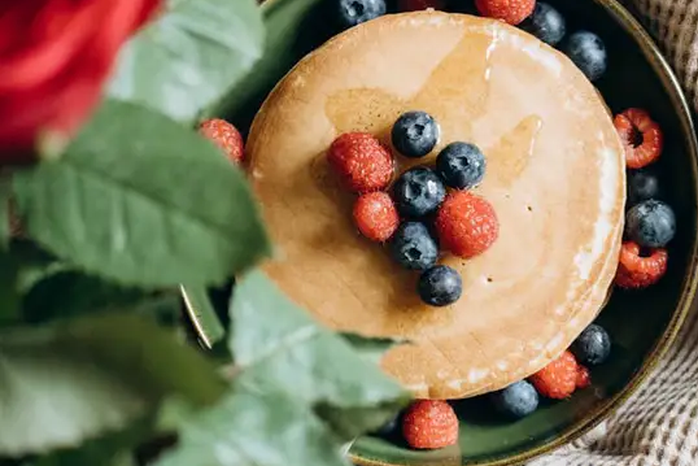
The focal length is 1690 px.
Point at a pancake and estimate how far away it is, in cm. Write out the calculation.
Location: (519, 183)
Edge pixels: (319, 48), (574, 336)
Size in pixels = sqrt((574 - 319)^2 + (336 - 48)^2) = 385 px
Actual size: about 13.2 cm
Depth = focal length * actual size / size in pixels = 1690 * 13.2 / 385 = 57.9 cm
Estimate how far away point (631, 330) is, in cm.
61.1
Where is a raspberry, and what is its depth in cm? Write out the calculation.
Location: (466, 225)
Edge pixels: (457, 192), (475, 255)
Size in pixels = sqrt((475 - 457)^2 + (255 - 192)^2) = 66 px
Actual size: about 2.2 cm
Depth = focal length * actual size / size in pixels = 1690 * 2.2 / 66 = 56.3 cm
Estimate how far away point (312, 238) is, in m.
0.581
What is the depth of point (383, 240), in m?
0.573
